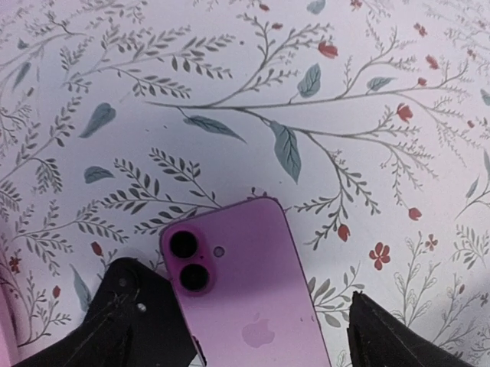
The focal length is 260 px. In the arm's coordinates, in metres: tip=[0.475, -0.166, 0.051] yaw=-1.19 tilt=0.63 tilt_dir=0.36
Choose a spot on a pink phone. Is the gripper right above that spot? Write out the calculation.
Pink phone: at (233, 265)
Spot straight below the gripper: (242, 289)
Error right in the picture: about -0.004 m
Error up in the picture: about 0.014 m
Picture right, in the arm's axes = (cos(yaw), sin(yaw)) = (cos(-1.19), sin(-1.19)) = (0.372, -0.928)
Picture up, in the arm's axes = (-sin(yaw), cos(yaw)) = (0.928, 0.372)
Move = error right * picture right + error up * picture up = -0.004 * (0.372, -0.928) + 0.014 * (0.928, 0.372) = (0.012, 0.009) m
New position = tip + move = (0.475, -0.166) + (0.012, 0.009) = (0.487, -0.157) m
Length of the move = sqrt(0.012^2 + 0.009^2) = 0.015 m
Lined up (within 0.02 m)? 0.015 < 0.02, so yes
